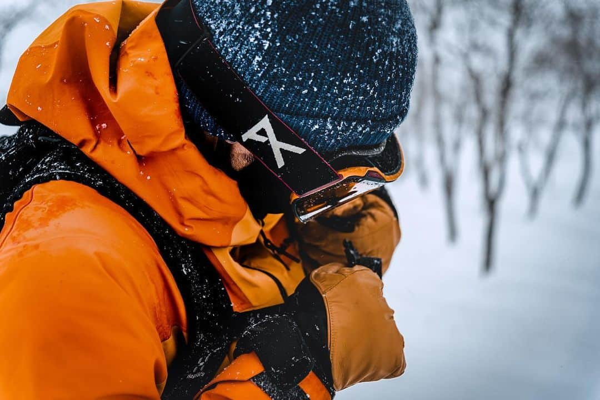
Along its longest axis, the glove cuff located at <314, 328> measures 0.130 meters.
